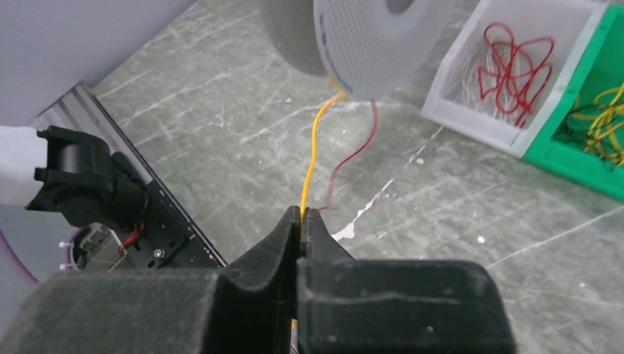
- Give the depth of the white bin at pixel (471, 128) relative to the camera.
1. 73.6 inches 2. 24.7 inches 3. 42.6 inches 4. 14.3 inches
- 4.
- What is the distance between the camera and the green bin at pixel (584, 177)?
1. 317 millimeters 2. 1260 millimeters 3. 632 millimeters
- 1.
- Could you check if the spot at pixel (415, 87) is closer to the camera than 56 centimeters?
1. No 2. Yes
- 2.
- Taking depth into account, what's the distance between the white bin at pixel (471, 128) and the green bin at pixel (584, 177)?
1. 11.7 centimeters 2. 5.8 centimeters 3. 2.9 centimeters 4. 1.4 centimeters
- 1.
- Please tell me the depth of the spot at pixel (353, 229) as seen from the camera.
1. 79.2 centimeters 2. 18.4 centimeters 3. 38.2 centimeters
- 3.
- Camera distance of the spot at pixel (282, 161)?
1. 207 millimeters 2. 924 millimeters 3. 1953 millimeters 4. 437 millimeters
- 4.
